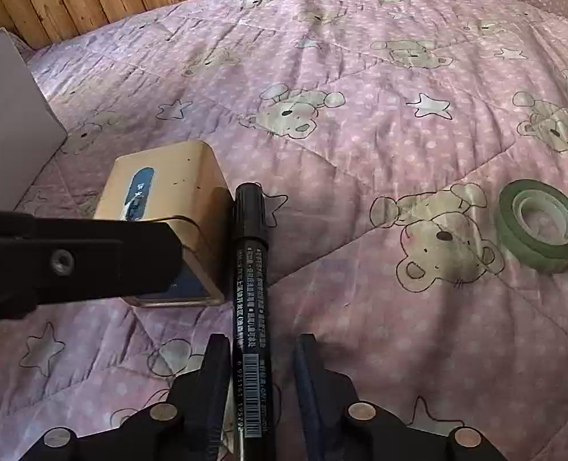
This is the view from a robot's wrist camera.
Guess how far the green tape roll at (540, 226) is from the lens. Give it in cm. 13.2 cm.
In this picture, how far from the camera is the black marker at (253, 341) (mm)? 117 mm.
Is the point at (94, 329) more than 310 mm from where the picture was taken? No.
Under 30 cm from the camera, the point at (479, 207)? Yes.
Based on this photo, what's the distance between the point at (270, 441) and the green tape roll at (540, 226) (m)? 0.145 m.
